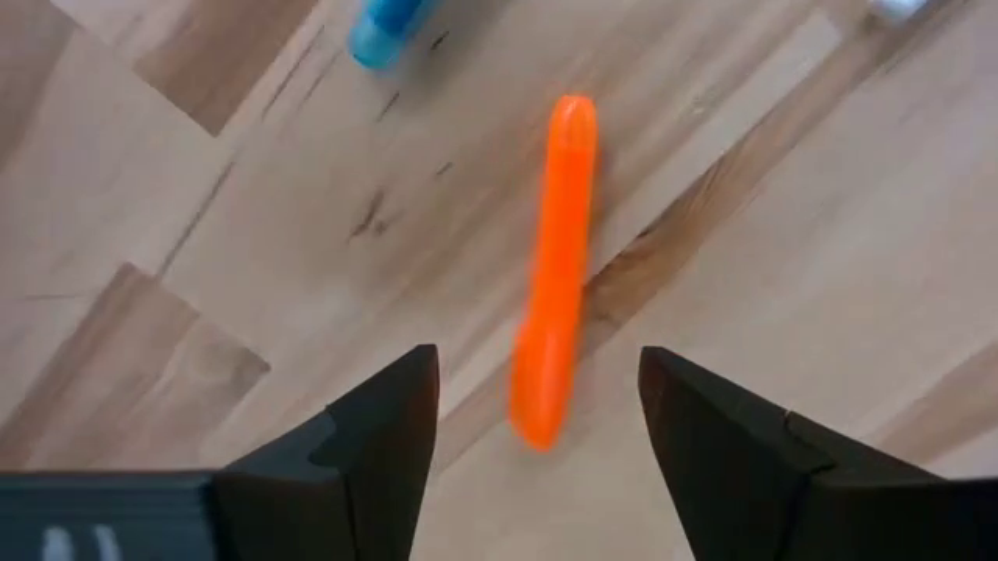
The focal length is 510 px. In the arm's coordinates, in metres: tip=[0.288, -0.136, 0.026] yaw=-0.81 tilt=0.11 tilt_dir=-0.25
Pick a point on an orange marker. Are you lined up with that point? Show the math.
Orange marker: pixel (555, 268)
Spot straight below the gripper: (537, 343)
Error right in the image ≈ 0.004 m
Error up in the image ≈ 0.018 m
Image right, in the arm's axes = (cos(yaw), sin(yaw)) = (cos(-0.81), sin(-0.81)) = (0.689, -0.724)
Image up, in the arm's axes = (-sin(yaw), cos(yaw)) = (0.724, 0.689)
Move = error right * image right + error up * image up = 0.004 * (0.689, -0.724) + 0.018 * (0.724, 0.689) = (0.016, 0.010) m
Goal = tip + move = (0.288, -0.136) + (0.016, 0.010) = (0.304, -0.126) m
Distance to move = sqrt(0.016^2 + 0.010^2) = 0.019 m
Lined up (within 0.02 m)? 0.019 < 0.02, so yes
